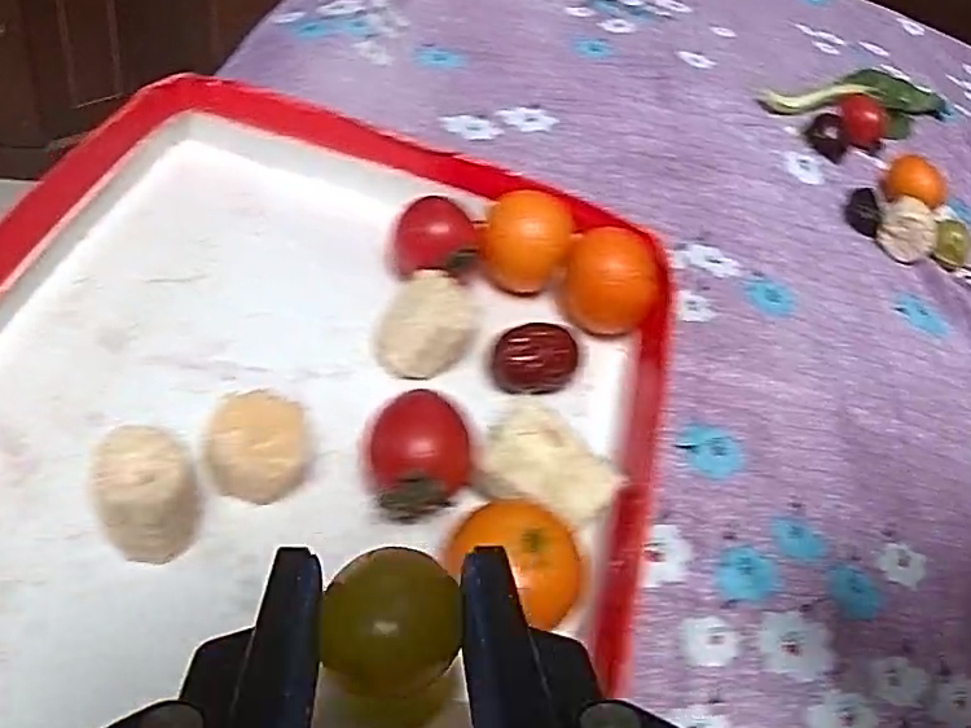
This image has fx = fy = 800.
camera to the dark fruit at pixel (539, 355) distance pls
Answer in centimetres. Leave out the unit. 24.0
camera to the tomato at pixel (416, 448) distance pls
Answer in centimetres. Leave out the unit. 19.8
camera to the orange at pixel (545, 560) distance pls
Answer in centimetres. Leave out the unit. 17.5
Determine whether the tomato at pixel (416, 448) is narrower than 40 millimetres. Yep.
